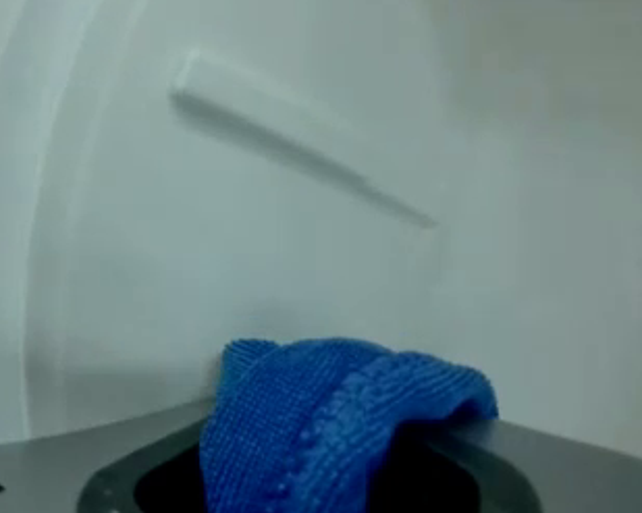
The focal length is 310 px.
Q: distance from camera to the surface at [368, 433]? [meters] Roughly is fine. Tell me briefly.
A: Close to 0.07 meters.
Q: From the camera's point of view, is the surface at [231, 480] more than 0.04 meters away?
A: yes
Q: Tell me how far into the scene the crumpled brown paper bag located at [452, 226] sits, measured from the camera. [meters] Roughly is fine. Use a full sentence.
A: This image doesn't seem to have a crumpled brown paper bag in it.
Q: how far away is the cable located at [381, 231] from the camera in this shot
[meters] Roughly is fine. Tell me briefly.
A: There isn't a cable in this view.
